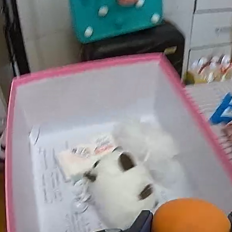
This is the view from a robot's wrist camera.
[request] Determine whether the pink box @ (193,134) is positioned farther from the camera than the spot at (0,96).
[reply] nope
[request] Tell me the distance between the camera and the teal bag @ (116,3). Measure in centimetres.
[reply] 86.8 cm
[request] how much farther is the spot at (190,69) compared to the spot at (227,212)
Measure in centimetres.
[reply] 108.8 cm
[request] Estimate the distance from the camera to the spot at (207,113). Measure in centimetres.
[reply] 46.0 cm
